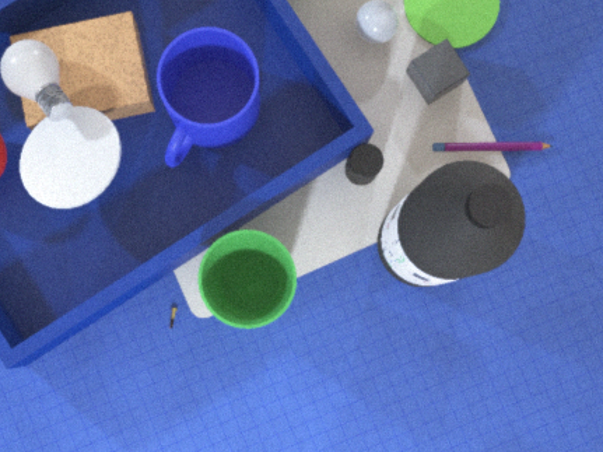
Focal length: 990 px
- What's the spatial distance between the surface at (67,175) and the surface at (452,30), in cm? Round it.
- 41 centimetres
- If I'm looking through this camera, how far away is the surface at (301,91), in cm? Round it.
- 99 centimetres
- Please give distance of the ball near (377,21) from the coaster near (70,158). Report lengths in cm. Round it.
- 32 centimetres
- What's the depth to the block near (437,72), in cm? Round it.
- 96 centimetres
